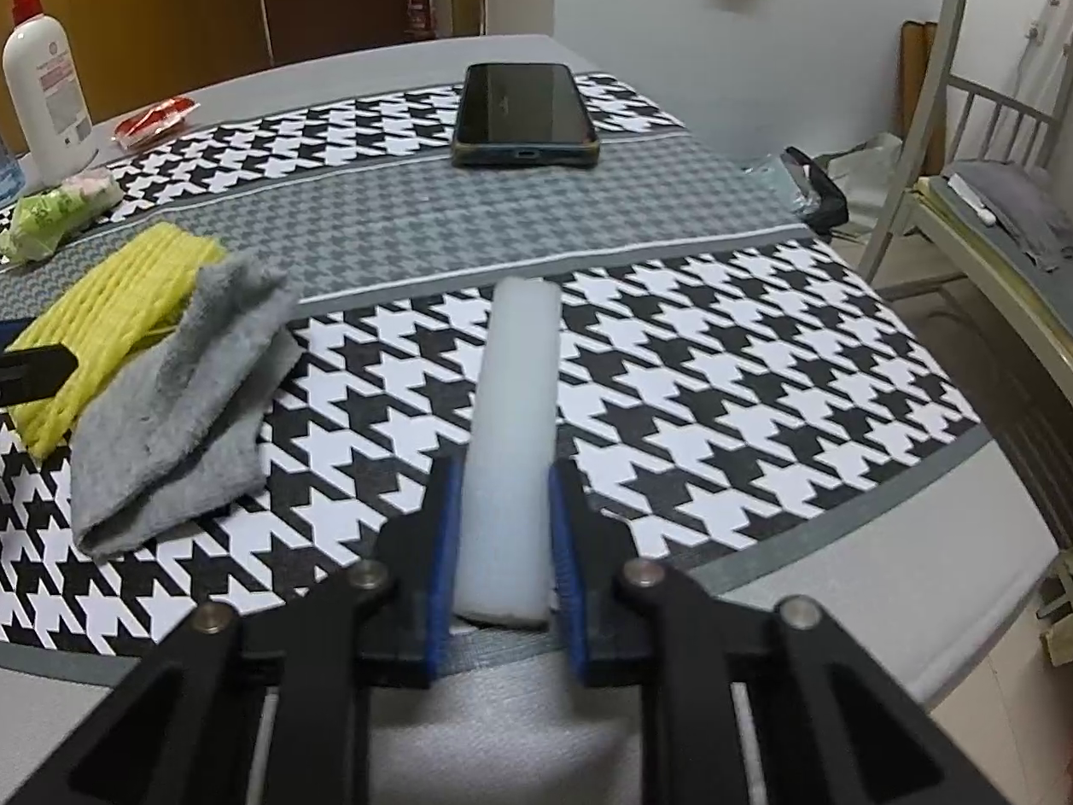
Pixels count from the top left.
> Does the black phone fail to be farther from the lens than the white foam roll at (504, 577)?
no
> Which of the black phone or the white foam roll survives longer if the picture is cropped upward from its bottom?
the black phone
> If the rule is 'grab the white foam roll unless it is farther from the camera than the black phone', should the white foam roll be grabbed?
yes
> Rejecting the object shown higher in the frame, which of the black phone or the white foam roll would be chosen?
the white foam roll
